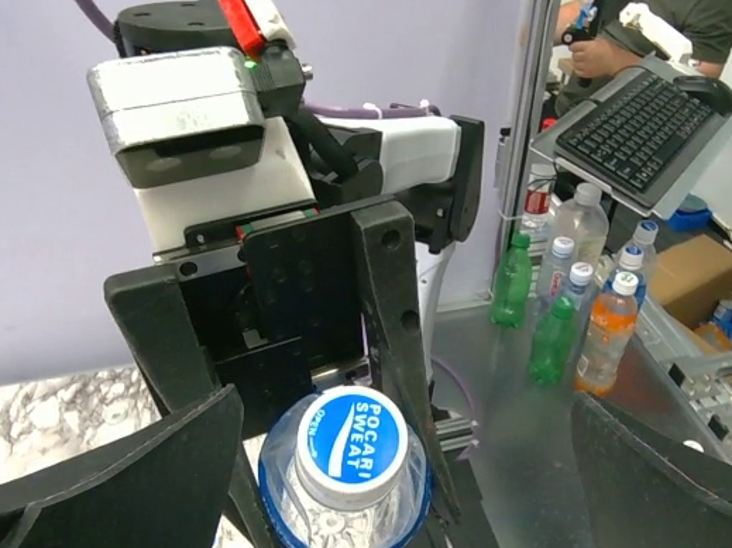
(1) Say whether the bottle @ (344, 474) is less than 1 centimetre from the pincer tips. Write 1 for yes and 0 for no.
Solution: 0
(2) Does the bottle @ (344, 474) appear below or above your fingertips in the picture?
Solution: below
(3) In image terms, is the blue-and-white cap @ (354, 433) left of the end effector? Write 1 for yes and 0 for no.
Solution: 1
